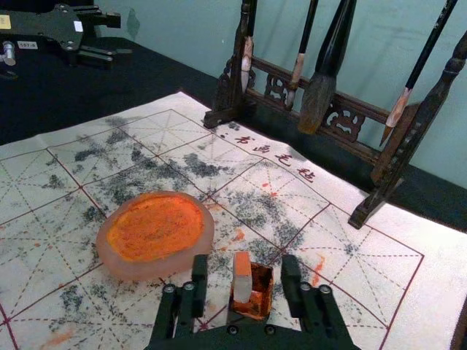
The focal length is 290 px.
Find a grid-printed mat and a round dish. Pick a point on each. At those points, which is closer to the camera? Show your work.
Grid-printed mat: at (391, 259), depth: about 27.0 cm
Round dish: at (130, 272), depth: about 23.1 cm
Compare the depths: 23.1 < 27.0
Answer: round dish
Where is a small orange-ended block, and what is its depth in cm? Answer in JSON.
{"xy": [241, 278], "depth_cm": 14.7}
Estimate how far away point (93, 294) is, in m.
0.223
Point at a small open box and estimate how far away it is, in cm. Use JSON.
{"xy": [262, 300], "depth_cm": 20.9}
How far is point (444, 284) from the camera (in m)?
0.251
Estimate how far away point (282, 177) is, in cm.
34.6
